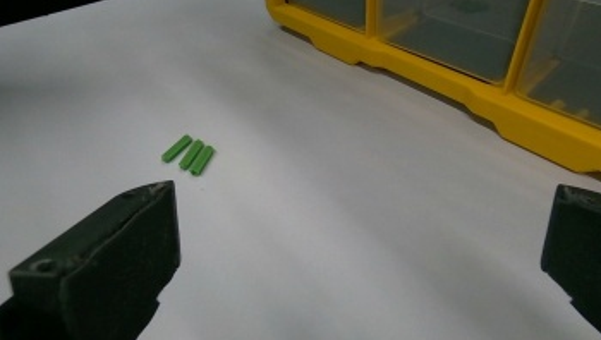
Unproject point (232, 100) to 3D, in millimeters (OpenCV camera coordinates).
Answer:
(-55, -57, 308)

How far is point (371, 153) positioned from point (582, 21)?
132 millimetres

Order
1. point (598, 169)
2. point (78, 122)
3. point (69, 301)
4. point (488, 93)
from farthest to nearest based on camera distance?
1. point (78, 122)
2. point (488, 93)
3. point (598, 169)
4. point (69, 301)

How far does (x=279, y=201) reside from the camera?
223 mm

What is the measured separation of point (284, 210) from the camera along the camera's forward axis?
0.218 metres

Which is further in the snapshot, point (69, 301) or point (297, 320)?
point (297, 320)

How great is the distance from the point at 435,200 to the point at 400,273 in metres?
0.052

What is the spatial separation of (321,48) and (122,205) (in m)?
0.301

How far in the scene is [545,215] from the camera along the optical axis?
18.9 centimetres

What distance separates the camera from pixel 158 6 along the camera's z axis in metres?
0.488

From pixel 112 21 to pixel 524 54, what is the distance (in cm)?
45.5

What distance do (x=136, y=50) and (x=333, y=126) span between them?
25.2 cm

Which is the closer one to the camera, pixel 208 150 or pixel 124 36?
pixel 208 150

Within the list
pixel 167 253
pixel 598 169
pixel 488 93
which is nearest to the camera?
pixel 167 253

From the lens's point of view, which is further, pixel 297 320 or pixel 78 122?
pixel 78 122

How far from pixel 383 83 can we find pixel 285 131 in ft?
0.306

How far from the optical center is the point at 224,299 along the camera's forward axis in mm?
183

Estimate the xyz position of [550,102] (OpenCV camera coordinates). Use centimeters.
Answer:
(14.9, -4.0, 21.2)

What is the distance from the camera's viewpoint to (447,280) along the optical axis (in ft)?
0.567

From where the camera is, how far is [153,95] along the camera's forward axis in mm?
330

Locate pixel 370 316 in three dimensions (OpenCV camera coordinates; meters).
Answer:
(0.031, 0.066, 0.166)

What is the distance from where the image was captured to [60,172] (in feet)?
0.885

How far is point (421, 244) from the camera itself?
18.8cm
